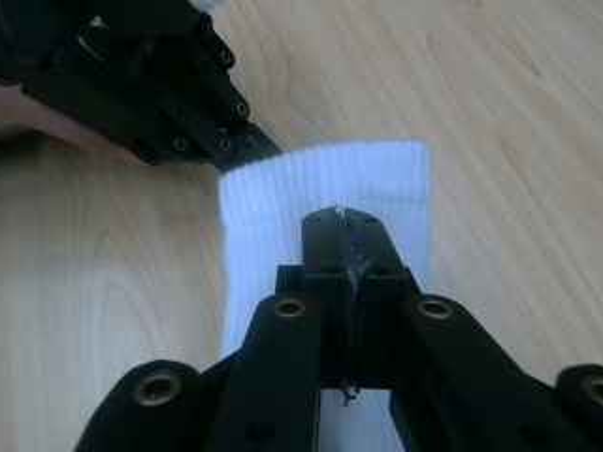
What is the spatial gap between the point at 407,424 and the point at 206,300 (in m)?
0.13

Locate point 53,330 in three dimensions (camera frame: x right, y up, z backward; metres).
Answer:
(-0.111, -0.047, -0.181)

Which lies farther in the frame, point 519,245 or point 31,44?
point 519,245

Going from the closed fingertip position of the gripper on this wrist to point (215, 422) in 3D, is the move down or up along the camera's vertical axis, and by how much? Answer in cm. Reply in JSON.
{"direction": "down", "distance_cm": 1.7}

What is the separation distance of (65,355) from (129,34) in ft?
0.44

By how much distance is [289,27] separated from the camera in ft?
0.91

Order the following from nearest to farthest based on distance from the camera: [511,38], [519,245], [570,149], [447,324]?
[447,324], [519,245], [570,149], [511,38]

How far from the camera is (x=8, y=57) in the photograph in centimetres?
11.7

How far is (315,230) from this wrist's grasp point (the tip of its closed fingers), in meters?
0.02

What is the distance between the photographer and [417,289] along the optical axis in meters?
0.08

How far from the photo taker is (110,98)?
0.437 feet

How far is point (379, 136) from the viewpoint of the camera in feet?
0.77

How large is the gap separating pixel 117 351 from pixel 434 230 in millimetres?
160

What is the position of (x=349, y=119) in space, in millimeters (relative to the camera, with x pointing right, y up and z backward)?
(28, 62, -241)

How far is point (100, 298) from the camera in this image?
18.8cm

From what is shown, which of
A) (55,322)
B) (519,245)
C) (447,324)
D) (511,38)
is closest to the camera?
(447,324)

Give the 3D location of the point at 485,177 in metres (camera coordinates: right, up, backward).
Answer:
(0.101, 0.026, -0.225)

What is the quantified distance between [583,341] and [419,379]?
0.16m

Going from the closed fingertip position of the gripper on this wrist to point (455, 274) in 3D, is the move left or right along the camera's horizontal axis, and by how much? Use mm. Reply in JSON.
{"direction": "right", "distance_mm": 67}

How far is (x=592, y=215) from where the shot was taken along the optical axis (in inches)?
8.51

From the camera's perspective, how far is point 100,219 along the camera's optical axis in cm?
20.6

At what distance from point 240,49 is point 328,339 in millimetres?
235

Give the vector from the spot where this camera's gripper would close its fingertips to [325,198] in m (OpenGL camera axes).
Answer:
(0.000, 0.015, -0.015)

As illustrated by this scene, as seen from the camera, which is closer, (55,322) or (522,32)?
(55,322)

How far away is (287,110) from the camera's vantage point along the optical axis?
24.3 cm

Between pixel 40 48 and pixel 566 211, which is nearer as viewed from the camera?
pixel 40 48

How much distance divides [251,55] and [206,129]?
0.395 ft
